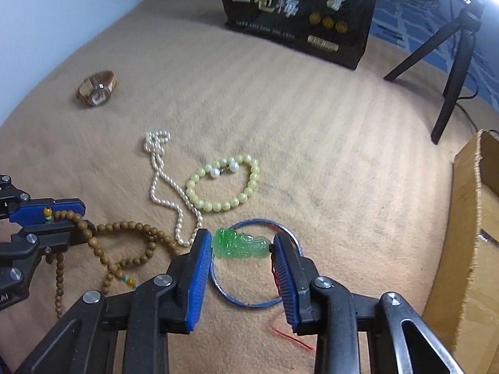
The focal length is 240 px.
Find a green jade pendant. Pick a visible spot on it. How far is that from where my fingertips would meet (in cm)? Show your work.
Where the fingertips would meet: pixel (241, 239), depth ≈ 12.9 cm
Green jade pendant: pixel (227, 243), depth ≈ 11.7 cm
Ahead = object depth - fingertip depth = 11.7 - 12.9 = -1.2 cm
Right of the fingertips ≈ -0.7 cm
Down from the fingertips ≈ -0.2 cm
Distance = √(ahead² + right² + down²) = √((-1.2)² + (-0.7)² + (-0.2)²) = 1.4 cm
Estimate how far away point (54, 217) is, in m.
0.125
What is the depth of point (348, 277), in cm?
16.1
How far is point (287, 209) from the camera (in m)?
0.195
